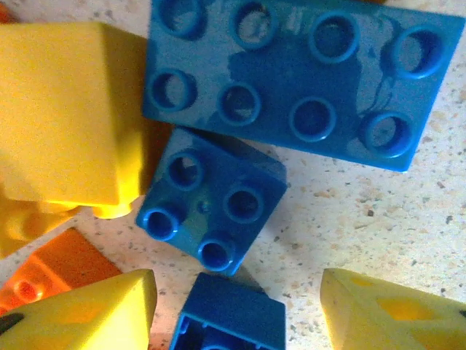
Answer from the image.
direction to move the blue brick at pixel (338, 78) to reach the orange brick at pixel (67, 264), left or right: left
Toward the blue brick at pixel (338, 78), the orange brick at pixel (67, 264) must move in the image in this vertical direction: up.
In distance from the camera, the blue brick at pixel (338, 78) compared with the orange brick at pixel (67, 264) is closer.
